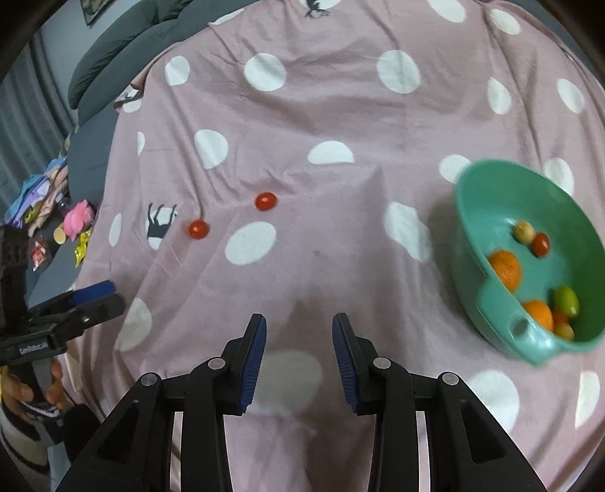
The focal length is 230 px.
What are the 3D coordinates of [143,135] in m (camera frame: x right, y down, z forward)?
(-0.298, -0.234, 0.319)

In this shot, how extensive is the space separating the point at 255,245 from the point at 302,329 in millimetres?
129

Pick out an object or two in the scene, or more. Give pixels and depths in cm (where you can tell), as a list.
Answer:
- green bowl (476, 212): 19.4 cm
- blanket (321, 113): 30.2 cm
- green fruit (567, 301)

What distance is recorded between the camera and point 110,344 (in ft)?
0.711

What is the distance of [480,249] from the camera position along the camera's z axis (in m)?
0.113

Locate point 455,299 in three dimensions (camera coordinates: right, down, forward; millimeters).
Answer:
(138, 36, 173)

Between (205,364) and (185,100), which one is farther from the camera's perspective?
(185,100)

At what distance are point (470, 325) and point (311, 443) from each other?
6.25 inches

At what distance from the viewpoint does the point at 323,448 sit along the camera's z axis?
0.402ft

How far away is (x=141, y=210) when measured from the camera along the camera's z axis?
332mm

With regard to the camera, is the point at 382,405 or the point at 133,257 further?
the point at 133,257

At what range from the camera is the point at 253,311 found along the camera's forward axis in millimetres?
219

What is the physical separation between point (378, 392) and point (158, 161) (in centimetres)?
43.5

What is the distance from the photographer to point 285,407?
5.02 inches

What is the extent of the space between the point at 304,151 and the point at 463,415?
359 millimetres

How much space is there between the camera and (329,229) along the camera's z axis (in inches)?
10.30

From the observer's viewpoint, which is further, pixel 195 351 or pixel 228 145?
pixel 228 145

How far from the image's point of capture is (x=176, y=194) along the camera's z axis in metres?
0.331
